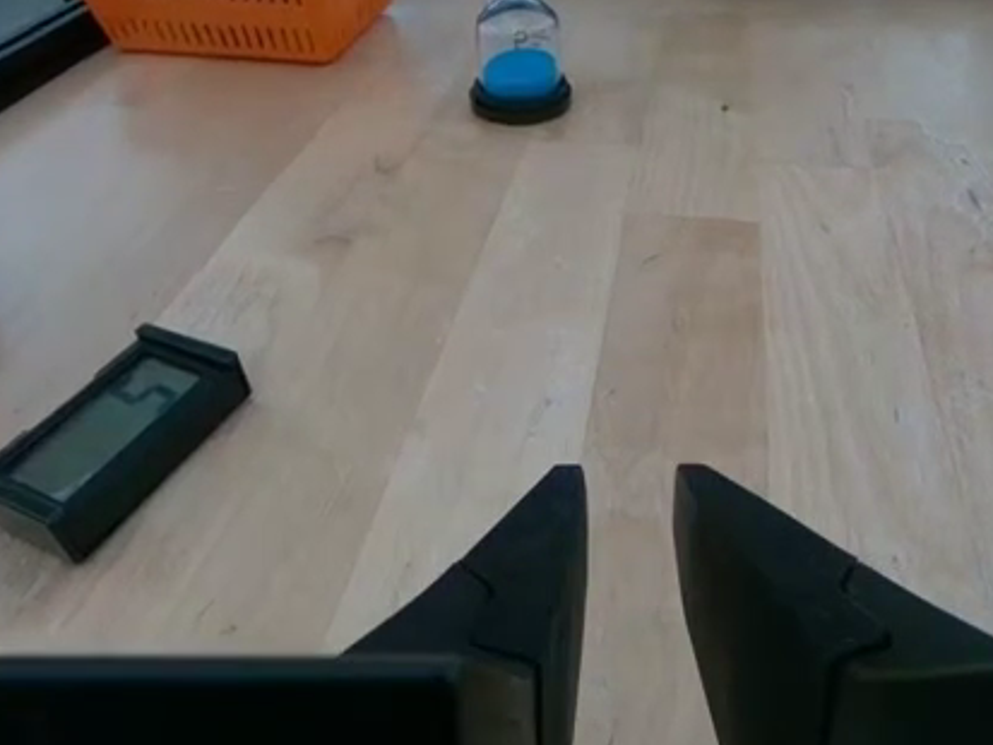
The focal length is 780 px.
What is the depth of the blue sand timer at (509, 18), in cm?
33.6
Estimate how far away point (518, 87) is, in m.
0.339
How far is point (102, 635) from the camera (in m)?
0.165
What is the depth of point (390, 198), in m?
0.296
